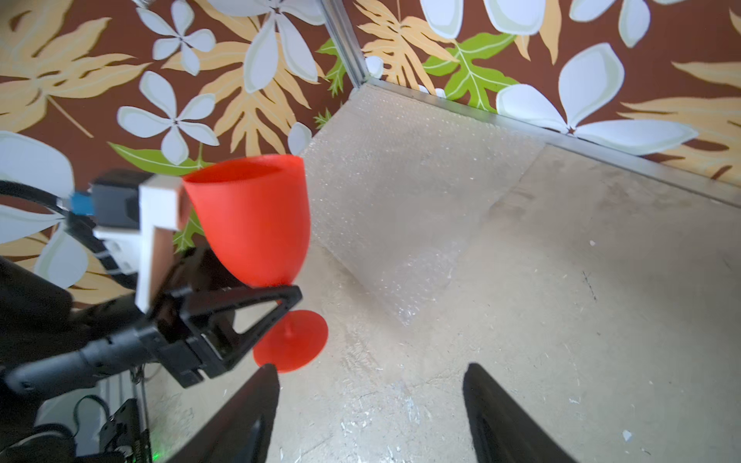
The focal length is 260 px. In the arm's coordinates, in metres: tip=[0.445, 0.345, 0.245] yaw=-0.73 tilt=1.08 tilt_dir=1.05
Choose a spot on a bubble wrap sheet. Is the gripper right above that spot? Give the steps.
Bubble wrap sheet: pixel (410, 168)
Spot straight below the gripper: (450, 401)
Error right in the picture ≈ -0.013 m
Error up in the picture ≈ 0.312 m
Picture right, in the arm's axes = (cos(yaw), sin(yaw)) = (cos(-0.73), sin(-0.73)) = (0.745, -0.667)
Picture up, in the arm's axes = (-sin(yaw), cos(yaw)) = (0.667, 0.745)
Move = error right · picture right + error up · picture up = -0.013 · (0.745, -0.667) + 0.312 · (0.667, 0.745) = (0.198, 0.241) m
Goal = tip + move = (0.445, 0.345) + (0.198, 0.241) = (0.643, 0.586) m
Distance to move = √(0.198² + 0.241²) = 0.312 m
Lined up (within 0.02 m)? 0.312 ≥ 0.02, so no
